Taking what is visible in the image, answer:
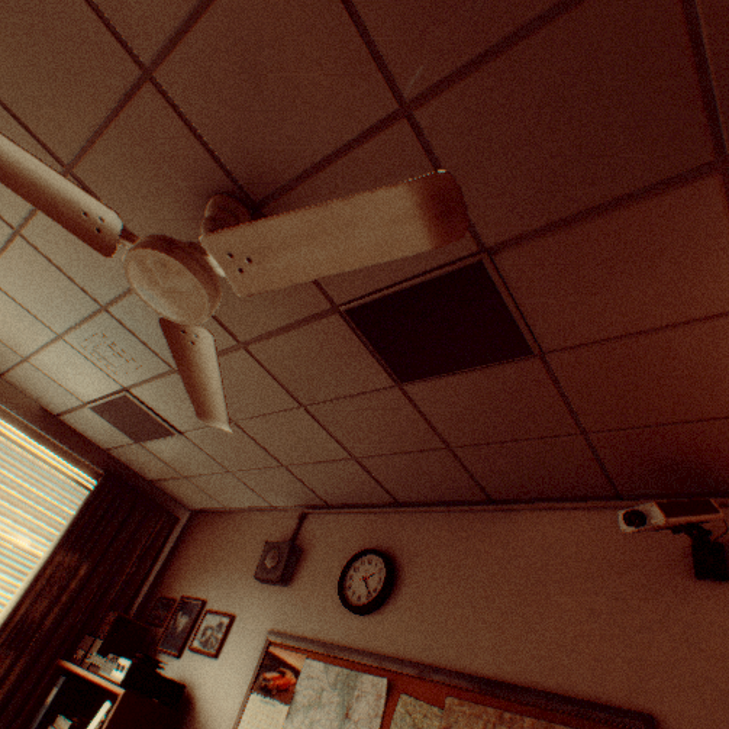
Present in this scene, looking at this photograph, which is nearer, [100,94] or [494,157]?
[494,157]

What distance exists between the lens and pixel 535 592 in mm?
2404

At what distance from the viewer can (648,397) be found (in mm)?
1925

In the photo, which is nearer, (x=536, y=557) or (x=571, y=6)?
(x=571, y=6)

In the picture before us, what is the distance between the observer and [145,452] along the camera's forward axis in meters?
4.03

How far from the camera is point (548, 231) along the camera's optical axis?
155cm

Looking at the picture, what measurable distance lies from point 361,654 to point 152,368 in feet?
7.01

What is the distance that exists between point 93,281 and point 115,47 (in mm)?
1286

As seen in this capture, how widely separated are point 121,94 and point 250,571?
337 centimetres

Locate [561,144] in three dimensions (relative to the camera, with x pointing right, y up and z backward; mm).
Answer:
(550, 618, -1341)

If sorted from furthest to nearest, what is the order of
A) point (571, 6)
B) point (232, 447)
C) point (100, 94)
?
point (232, 447) > point (100, 94) > point (571, 6)

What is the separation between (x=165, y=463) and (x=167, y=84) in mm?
3320

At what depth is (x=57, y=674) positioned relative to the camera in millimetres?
3378

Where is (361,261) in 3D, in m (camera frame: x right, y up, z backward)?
(-0.01, 0.29, -1.30)

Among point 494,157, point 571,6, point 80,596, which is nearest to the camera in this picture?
point 571,6

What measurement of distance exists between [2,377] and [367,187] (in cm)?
381

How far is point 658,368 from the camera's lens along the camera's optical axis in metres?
1.81

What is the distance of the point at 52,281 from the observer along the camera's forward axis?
254cm

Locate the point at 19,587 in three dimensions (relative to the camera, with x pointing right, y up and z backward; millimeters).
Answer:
(-2725, -1762, -3507)

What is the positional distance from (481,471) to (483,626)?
793 millimetres

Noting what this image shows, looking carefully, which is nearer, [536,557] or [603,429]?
[603,429]

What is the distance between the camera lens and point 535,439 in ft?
7.67

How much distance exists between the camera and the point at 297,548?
11.6 ft
